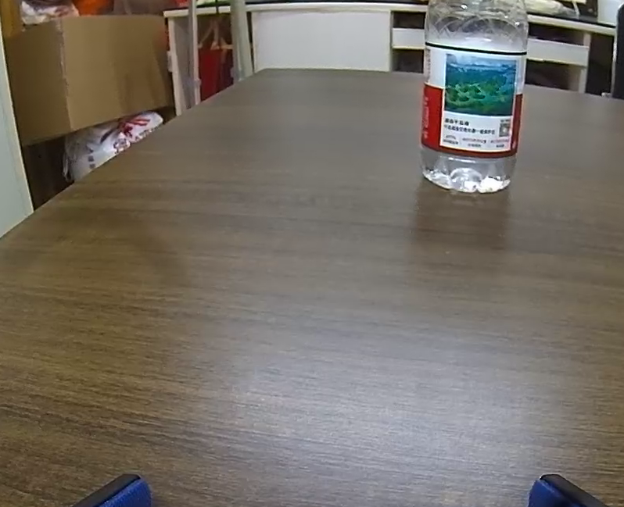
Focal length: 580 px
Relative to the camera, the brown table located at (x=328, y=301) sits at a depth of 22.6 cm.
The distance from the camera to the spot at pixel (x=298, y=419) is 16.7 cm.
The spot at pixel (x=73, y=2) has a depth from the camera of 179.8 cm.
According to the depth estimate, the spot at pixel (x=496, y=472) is 14.5 cm from the camera.
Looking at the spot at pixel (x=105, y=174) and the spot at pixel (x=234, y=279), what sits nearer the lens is the spot at pixel (x=234, y=279).
